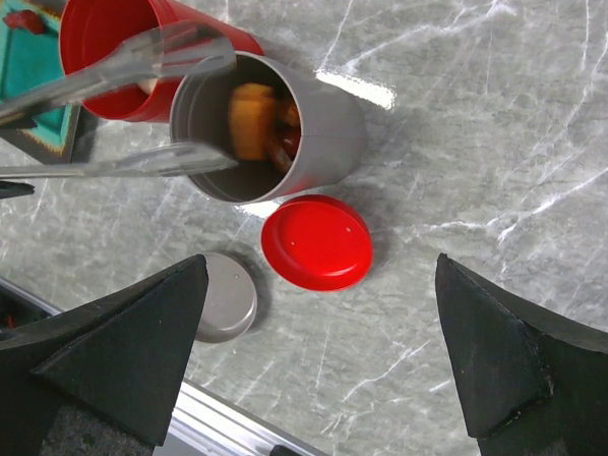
Query: How far does the arm still need to advance before the fingertips are even with the grey cylinder at (332, 125)?
Result: In the gripper's forward direction, the gap from the tips to the grey cylinder at (332, 125) measures 16.5 centimetres.
Query: how far is the grey cylinder at (332, 125) off the gripper centerline, left or right?
Result: To line the gripper up with the grey cylinder at (332, 125), it needs to move 0.4 centimetres right.
